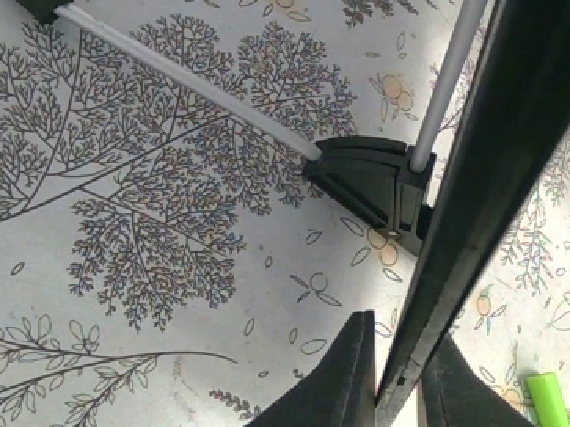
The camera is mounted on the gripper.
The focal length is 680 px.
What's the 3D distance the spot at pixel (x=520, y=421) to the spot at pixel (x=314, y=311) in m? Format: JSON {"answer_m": 0.141}
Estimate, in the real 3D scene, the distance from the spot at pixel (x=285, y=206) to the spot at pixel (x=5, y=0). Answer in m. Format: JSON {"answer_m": 0.094}
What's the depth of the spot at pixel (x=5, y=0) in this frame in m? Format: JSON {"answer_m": 0.193}
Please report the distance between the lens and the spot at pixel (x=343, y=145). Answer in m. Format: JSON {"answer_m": 0.236}
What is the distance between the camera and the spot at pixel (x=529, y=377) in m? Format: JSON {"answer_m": 0.267}
